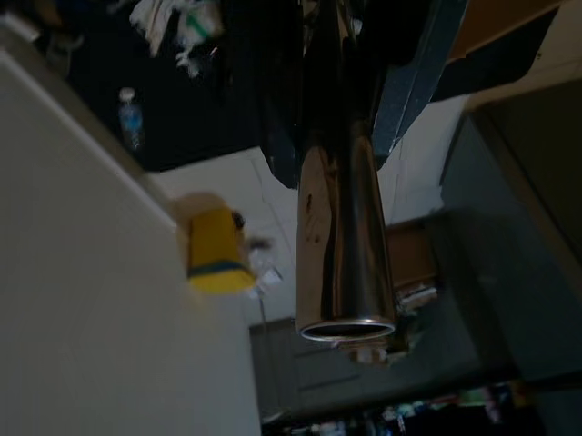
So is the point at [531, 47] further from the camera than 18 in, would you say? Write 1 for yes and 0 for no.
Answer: 1
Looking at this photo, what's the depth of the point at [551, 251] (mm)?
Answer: Its depth is about 898 mm.
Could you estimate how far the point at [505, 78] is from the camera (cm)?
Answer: Looks like 106.2 cm.
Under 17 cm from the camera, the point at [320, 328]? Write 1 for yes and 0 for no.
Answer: 1
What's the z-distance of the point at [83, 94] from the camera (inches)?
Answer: Maybe 33.8 in.
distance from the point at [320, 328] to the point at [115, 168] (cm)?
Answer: 103.2 cm
